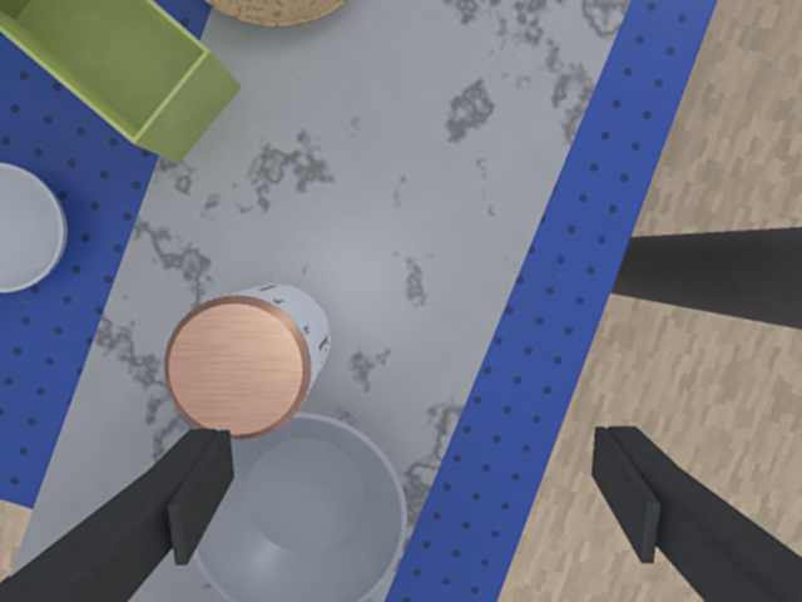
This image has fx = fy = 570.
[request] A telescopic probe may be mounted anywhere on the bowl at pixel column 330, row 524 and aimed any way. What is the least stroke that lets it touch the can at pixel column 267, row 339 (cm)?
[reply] ~0.6 cm.
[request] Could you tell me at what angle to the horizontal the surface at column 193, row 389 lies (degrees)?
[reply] ~0°.
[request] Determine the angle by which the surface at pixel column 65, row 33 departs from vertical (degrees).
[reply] ~90°.
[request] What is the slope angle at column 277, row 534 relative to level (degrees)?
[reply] ~0°.
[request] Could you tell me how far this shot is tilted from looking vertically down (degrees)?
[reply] ~5°.
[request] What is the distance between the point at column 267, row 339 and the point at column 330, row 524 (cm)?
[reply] ~18.5 cm.
